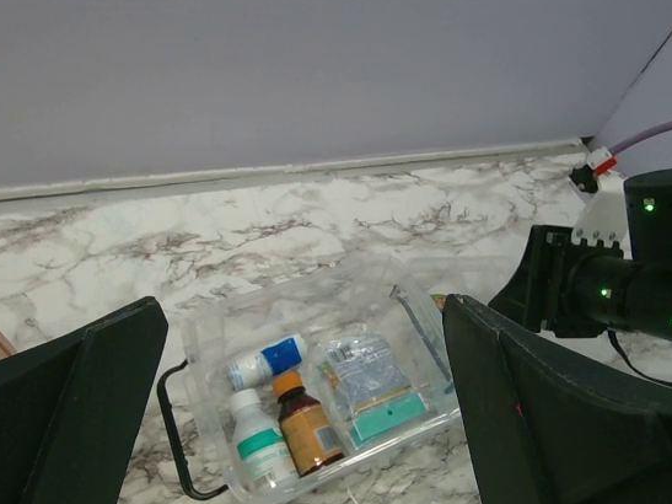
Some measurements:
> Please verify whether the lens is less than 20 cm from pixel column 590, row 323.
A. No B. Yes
A.
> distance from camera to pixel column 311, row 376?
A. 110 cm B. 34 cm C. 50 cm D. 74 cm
C.
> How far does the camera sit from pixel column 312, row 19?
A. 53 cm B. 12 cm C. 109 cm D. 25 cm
A.
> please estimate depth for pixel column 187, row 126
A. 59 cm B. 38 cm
A.
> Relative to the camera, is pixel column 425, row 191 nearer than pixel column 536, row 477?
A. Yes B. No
B.
